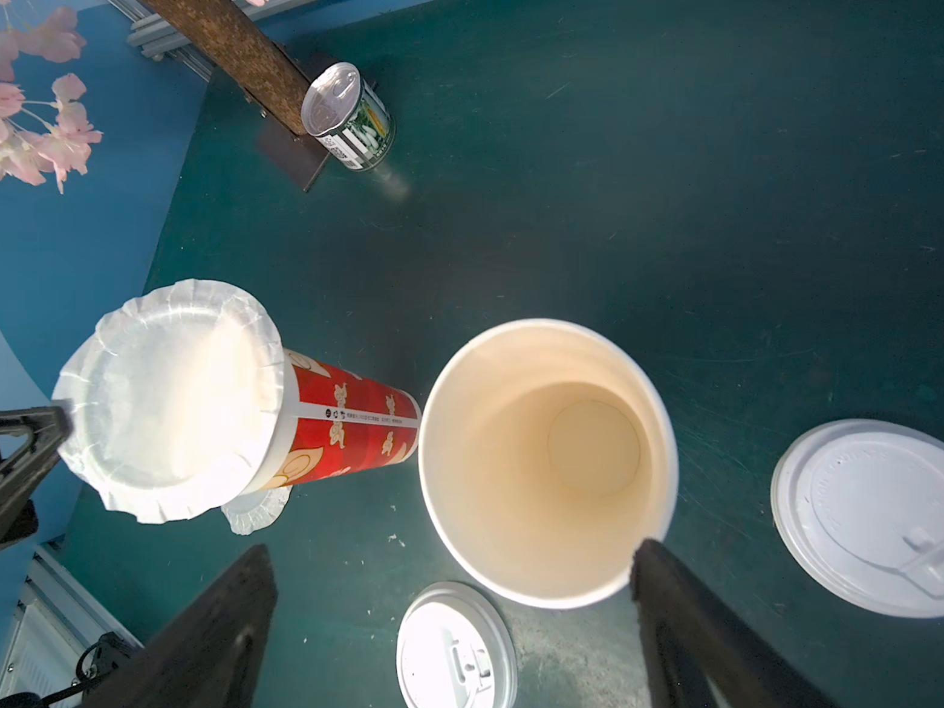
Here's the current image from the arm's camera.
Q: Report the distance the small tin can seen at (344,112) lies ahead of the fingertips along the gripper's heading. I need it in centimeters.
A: Roughly 38.1 cm.
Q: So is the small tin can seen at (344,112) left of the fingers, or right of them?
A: Left.
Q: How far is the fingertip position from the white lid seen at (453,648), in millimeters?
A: Roughly 243 mm.
